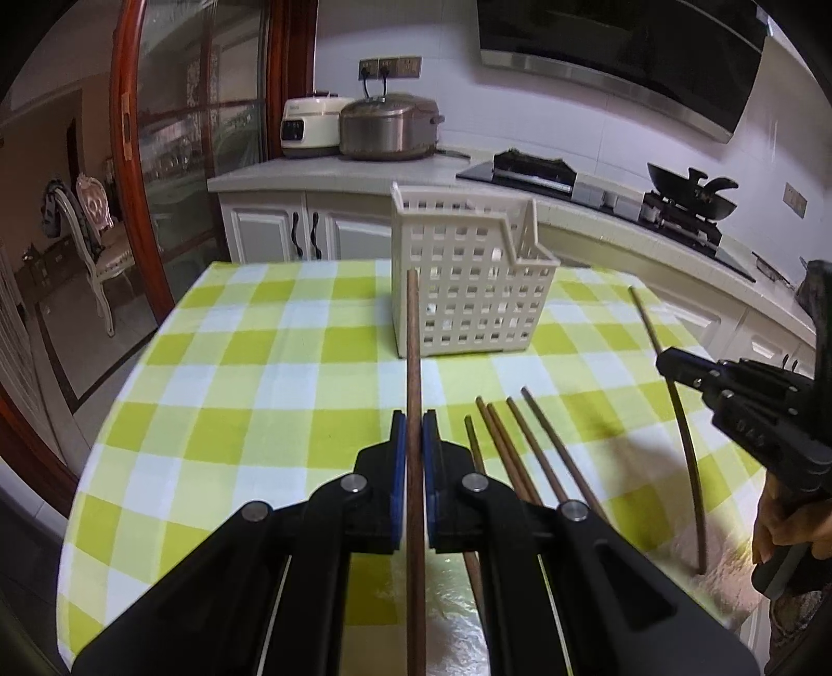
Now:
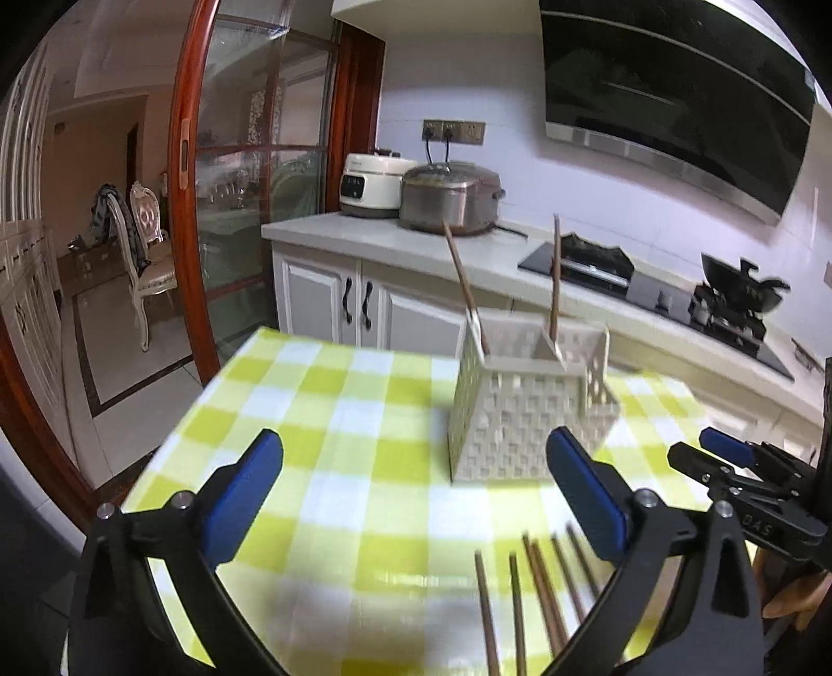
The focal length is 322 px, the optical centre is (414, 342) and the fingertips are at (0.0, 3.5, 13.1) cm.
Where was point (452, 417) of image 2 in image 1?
[393, 297]
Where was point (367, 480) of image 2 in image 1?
[317, 364]
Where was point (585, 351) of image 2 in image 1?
[510, 212]
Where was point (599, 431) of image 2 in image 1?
[538, 288]
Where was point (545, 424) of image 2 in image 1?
[477, 275]
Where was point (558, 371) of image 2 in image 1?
[477, 215]
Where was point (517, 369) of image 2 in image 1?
[435, 213]
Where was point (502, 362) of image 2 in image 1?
[420, 209]
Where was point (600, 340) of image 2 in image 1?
[527, 208]
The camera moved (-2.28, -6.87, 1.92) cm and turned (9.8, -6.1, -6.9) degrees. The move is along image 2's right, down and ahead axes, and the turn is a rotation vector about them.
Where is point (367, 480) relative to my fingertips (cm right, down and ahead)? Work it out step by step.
In image 1: (317, 364)
Lens distortion: too large to triangulate
Depth by eye ≈ 28.6 cm
Right of the camera ≈ -4.5 cm
Down from the camera ≈ 13.3 cm
Offset = (right, down, depth) - fingertips = (-4.5, 13.3, 28.6) - (0.0, 3.5, 13.1) = (-4.5, 9.8, 15.5) cm
Between the fingers? no
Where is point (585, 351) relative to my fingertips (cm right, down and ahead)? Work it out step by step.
In image 1: (510, 212)
Lens distortion: too large to triangulate
Depth by eye ≈ 29.5 cm
Right of the camera ≈ 17.4 cm
Down from the camera ≈ 0.9 cm
Offset = (right, down, depth) - fingertips = (17.4, 0.9, 29.5) - (0.0, 3.5, 13.1) = (17.4, -2.6, 16.4) cm
Between the fingers? no
